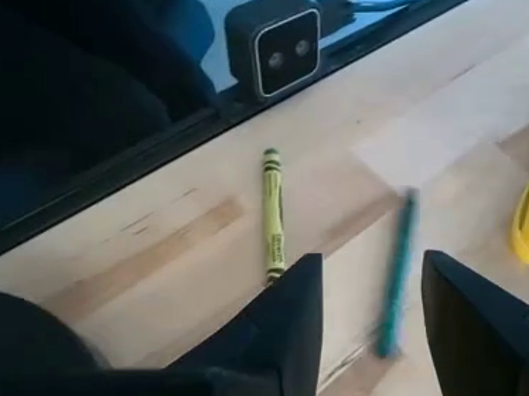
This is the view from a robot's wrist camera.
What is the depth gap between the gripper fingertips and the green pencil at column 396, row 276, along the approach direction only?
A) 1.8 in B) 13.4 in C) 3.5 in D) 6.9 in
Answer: C
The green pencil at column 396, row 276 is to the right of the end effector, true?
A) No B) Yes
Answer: B
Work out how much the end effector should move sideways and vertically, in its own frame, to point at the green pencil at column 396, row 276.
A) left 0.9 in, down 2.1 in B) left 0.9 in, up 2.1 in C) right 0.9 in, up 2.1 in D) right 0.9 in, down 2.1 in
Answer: D
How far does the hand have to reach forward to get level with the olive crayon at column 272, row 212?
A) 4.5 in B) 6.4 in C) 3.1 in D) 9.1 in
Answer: A
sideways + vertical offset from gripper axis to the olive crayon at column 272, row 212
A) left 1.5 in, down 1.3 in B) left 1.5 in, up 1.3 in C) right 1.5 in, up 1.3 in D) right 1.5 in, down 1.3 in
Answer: A
